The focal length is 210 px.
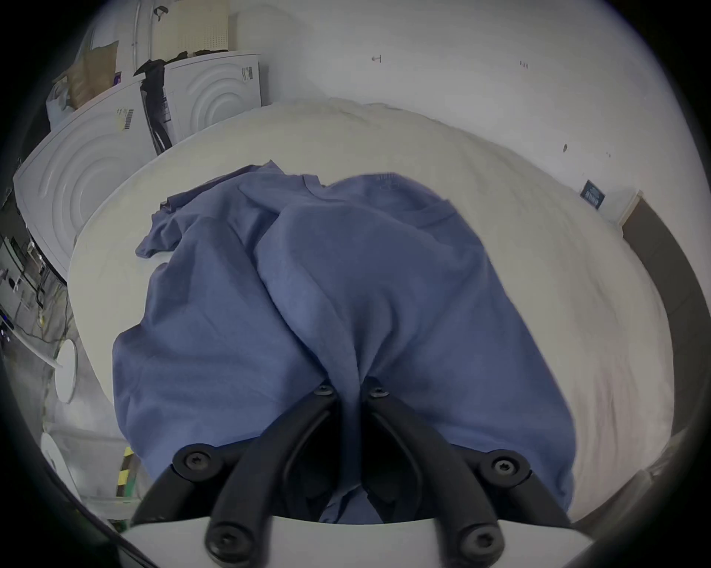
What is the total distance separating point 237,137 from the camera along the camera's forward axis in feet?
1.14

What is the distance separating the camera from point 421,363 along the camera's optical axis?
0.445 feet

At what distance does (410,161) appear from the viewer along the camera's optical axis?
0.956 ft

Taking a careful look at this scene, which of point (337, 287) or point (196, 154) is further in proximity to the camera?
point (196, 154)

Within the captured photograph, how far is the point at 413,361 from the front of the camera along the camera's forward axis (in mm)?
136

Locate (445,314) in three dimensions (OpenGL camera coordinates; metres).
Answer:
(0.070, -0.023, -0.154)

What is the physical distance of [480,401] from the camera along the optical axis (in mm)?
121

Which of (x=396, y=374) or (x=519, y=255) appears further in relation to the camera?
(x=519, y=255)

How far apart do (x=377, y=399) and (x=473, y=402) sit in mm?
84

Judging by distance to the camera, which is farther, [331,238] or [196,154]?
[196,154]

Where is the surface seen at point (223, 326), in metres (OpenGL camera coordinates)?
(-0.092, -0.029, -0.127)

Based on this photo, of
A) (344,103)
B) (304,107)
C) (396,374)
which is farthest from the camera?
(344,103)

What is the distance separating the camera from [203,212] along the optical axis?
0.17m

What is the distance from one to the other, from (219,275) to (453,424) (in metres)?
0.20

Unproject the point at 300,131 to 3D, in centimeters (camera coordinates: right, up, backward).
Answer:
(-11.5, 31.7, -35.1)

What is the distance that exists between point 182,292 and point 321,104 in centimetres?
85.8

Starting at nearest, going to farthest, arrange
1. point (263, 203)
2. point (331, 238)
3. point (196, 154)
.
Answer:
point (331, 238) < point (263, 203) < point (196, 154)

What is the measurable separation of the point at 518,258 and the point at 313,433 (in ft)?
0.82

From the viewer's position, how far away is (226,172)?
0.25 metres

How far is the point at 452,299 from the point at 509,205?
0.24 metres

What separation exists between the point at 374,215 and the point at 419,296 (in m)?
0.08

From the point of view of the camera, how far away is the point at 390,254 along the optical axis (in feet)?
0.55

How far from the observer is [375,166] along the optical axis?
264 mm
